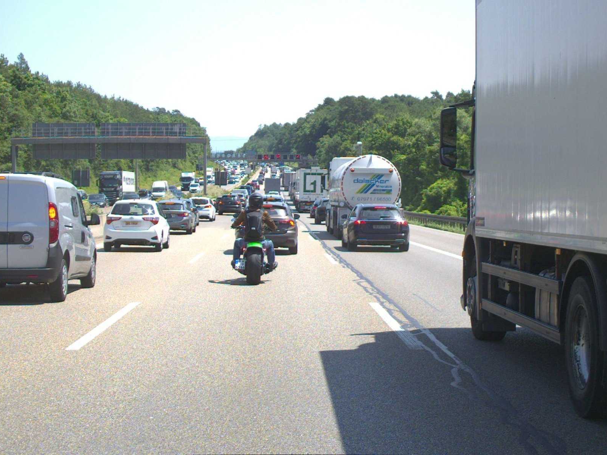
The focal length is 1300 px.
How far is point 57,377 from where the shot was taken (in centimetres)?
1107

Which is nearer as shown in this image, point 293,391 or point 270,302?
point 293,391

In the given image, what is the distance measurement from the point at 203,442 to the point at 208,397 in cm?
188

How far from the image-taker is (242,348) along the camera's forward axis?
1320 cm

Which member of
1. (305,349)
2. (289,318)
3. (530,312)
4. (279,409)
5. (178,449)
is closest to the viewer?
(178,449)

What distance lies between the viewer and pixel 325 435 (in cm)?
847

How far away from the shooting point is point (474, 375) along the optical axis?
11.4 m

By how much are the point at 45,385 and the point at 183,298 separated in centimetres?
887

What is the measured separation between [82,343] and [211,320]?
2861 millimetres

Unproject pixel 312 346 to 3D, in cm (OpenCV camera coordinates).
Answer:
(9, 123, 1353)

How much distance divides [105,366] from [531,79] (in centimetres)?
454

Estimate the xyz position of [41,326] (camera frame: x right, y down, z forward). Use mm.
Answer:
(-3084, 1161, 15265)

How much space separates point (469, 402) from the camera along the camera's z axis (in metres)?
9.88

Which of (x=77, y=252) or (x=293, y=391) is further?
(x=77, y=252)

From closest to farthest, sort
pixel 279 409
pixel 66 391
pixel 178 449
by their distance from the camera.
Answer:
pixel 178 449 < pixel 279 409 < pixel 66 391

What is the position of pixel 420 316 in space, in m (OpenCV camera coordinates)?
(1.53, 1.16, 17.06)

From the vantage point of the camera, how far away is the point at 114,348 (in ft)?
43.3

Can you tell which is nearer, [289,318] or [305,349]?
[305,349]

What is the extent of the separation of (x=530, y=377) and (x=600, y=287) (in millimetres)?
2778

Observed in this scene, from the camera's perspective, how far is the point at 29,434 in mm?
8477

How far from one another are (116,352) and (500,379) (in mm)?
3973

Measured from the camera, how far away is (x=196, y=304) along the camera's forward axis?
1864cm

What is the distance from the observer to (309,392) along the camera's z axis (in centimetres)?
1038
